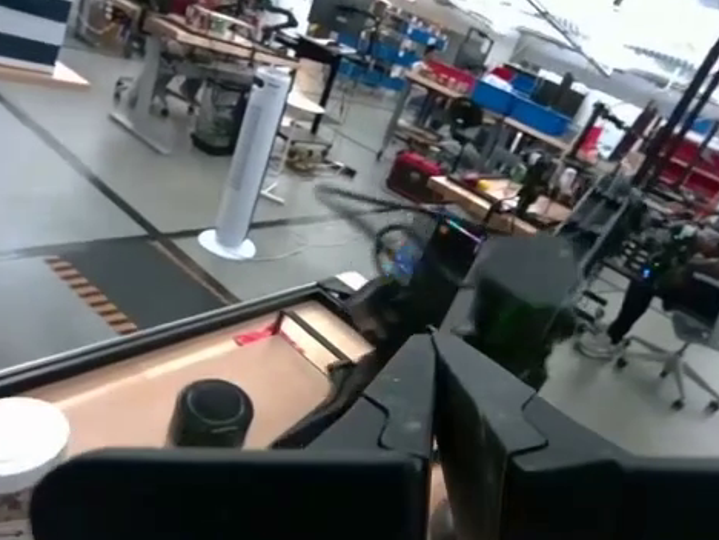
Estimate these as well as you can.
From this vantage point, how far off is point [8, 31]? From where the picture was taken, point [8, 31] is about 1.34m away.
Looking at this photo, is point [523, 228] or point [298, 368] farther from where the picture was taken? Checking point [523, 228] against point [298, 368], the farther from the camera turns out to be point [523, 228].
Estimate how far from the lens point [695, 42] is. The depth at point [695, 42] is 3.80m.
For this photo, is point [661, 399] or point [185, 88] closer to the camera? Of point [661, 399] and point [185, 88], the camera is closer to point [661, 399].
How far is point [254, 42] from where the picture was taken? Point [254, 42] sits 3.32m from the camera.
